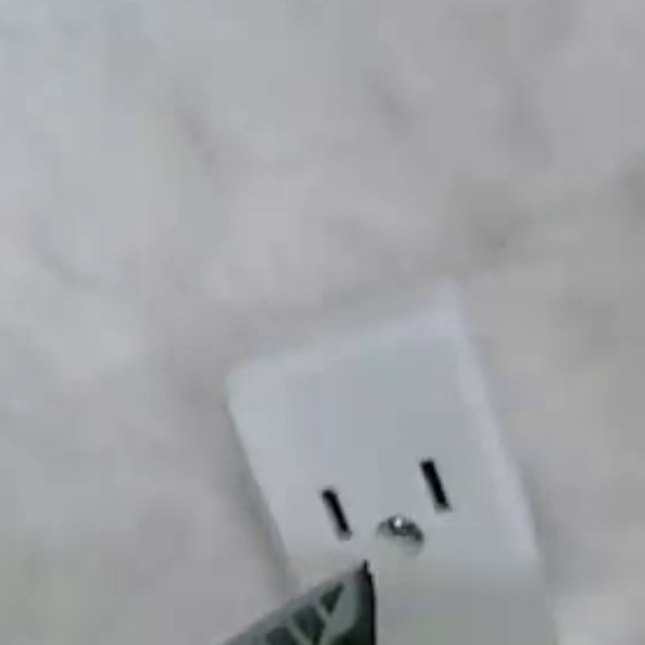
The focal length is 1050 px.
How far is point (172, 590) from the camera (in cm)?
15.0
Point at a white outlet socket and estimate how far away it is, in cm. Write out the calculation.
Pixel: (370, 428)
Edge pixels: (285, 553), (518, 474)
Apparent size = sqrt((518 - 285)^2 + (553 - 474)^2) = 246 px
Real size: about 3.3 cm
Distance from the camera = focal length * real size / apparent size = 1050 * 3.3 / 246 = 14.1 cm
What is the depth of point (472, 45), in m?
0.122
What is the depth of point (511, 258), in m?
0.131
